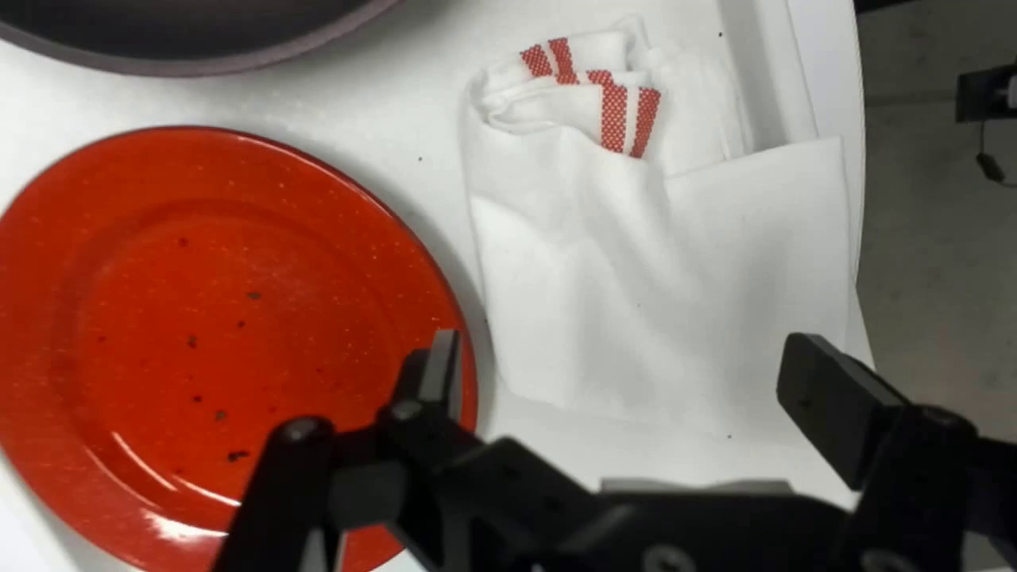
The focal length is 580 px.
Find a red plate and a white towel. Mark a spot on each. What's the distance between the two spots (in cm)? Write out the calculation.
Red plate: at (224, 291), depth ≈ 30.0 cm
White towel: at (662, 239), depth ≈ 29.0 cm
Difference across the image ≈ 22.4 cm
Depth difference = 30.0 − 29.0 = 1.0 cm
Total distance = √(difference across the image² + depth difference²) = √(22.4² + 1.0²) = 22.4 cm
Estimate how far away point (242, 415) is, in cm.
31.9
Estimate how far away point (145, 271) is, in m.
0.297
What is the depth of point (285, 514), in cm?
8.6
